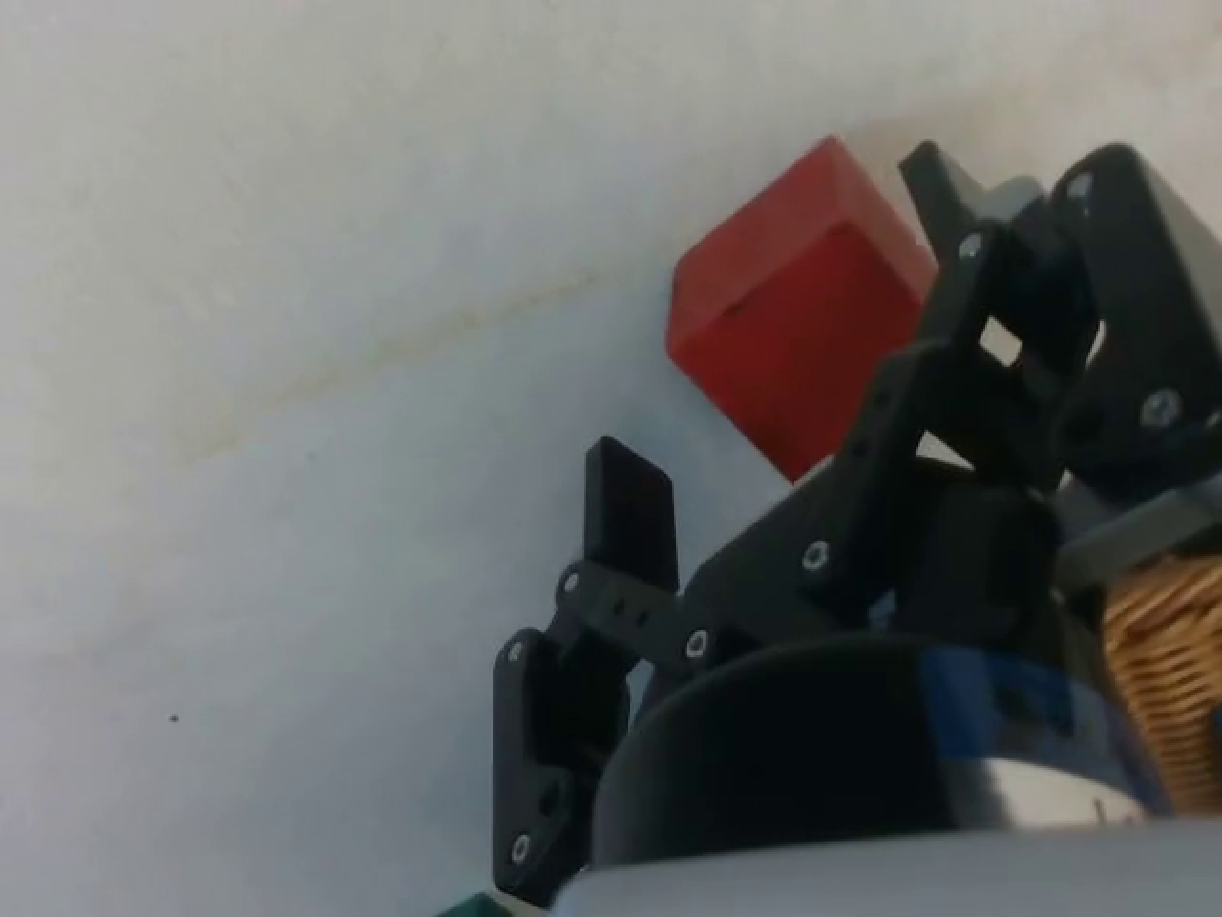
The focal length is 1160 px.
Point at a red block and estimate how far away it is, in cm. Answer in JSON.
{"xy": [802, 325], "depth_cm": 24.3}
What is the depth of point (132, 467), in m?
0.340
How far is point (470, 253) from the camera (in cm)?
29.5
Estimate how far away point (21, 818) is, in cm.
43.2
